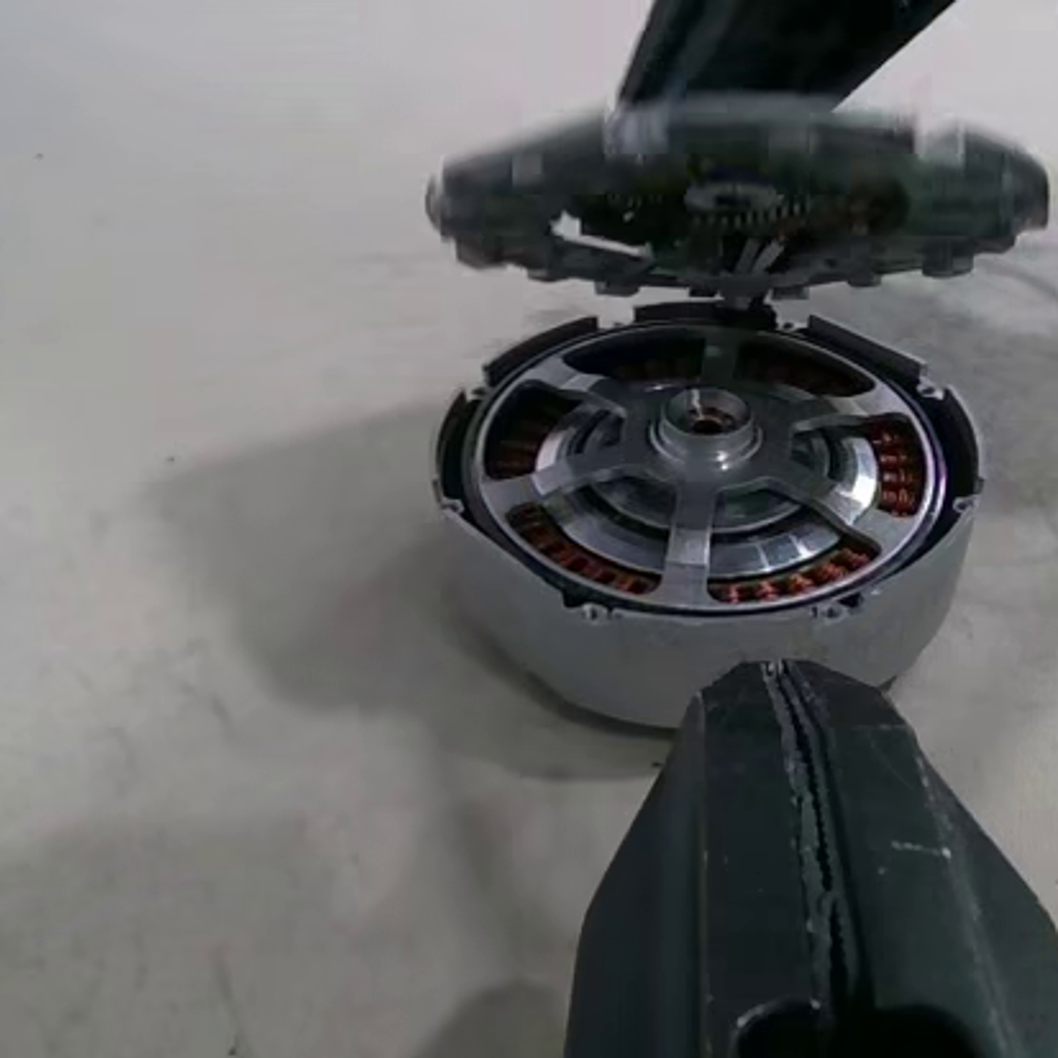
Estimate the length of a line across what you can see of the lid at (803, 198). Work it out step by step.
Actual span: about 8.7 cm
Opposite edges: (429, 198), (1046, 198)
Apparent span = 1046 - 429 = 617 px
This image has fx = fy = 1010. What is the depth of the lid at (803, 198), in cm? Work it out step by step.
Distance = focal length * actual span / apparent span = 1010 * 8.7 / 617 = 14.2 cm
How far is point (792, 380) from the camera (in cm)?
18.3
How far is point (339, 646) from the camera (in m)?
0.18
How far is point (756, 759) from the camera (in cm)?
7.5
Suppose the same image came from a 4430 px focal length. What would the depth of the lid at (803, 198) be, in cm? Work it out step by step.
Distance = focal length * actual span / apparent span = 4430 * 8.7 / 617 = 62.5 cm
